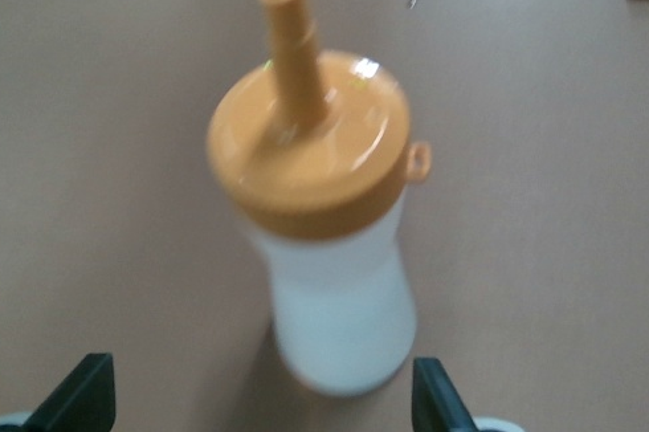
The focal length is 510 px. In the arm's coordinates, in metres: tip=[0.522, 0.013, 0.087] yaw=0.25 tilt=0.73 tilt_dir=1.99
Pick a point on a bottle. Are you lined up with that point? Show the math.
Bottle: pixel (314, 158)
Where the gripper would land, going straight down: (306, 418)
Gap right in the picture ≈ 0.023 m
Gap up in the picture ≈ 0.035 m
Picture right, in the arm's axes = (cos(yaw), sin(yaw)) = (cos(0.25), sin(0.25)) = (0.969, 0.247)
Picture up, in the arm's axes = (-sin(yaw), cos(yaw)) = (-0.247, 0.969)
Move = gap right × picture right + gap up × picture up = 0.023 × (0.969, 0.247) + 0.035 × (-0.247, 0.969) = (0.014, 0.040) m
New position = tip + move = (0.522, 0.013) + (0.014, 0.040) = (0.536, 0.053) m
Distance to move = √(0.014² + 0.040²) = 0.042 m
Lined up (within 0.02 m)? 0.042 ≥ 0.02, so no
